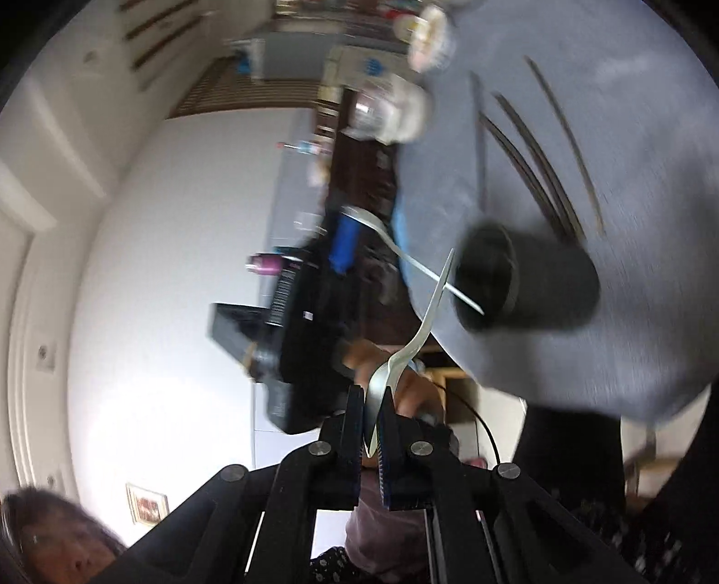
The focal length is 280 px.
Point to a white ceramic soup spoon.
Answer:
(377, 381)

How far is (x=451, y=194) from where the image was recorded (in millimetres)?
381

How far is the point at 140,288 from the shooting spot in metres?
1.51

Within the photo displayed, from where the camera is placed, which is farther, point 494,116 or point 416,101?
point 416,101

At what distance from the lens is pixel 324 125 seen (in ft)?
4.74

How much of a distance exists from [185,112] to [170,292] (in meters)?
2.10

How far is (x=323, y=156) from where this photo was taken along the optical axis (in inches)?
42.04

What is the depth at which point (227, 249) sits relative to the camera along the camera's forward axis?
66.40 inches

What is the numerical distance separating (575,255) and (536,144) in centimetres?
11.7

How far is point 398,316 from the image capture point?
2.099 feet

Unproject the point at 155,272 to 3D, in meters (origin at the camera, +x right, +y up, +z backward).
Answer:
(-1.401, 0.170, -1.563)

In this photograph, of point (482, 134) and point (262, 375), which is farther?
point (482, 134)

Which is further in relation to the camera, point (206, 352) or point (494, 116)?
point (206, 352)

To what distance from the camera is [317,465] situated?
0.07 meters

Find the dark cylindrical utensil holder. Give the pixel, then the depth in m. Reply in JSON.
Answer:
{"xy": [526, 276], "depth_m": 0.143}

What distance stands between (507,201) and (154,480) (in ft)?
7.09

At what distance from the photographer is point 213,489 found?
0.05 m

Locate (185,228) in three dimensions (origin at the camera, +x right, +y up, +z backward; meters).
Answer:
(-1.229, 0.477, -1.690)

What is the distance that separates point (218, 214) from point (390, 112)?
166.4 centimetres
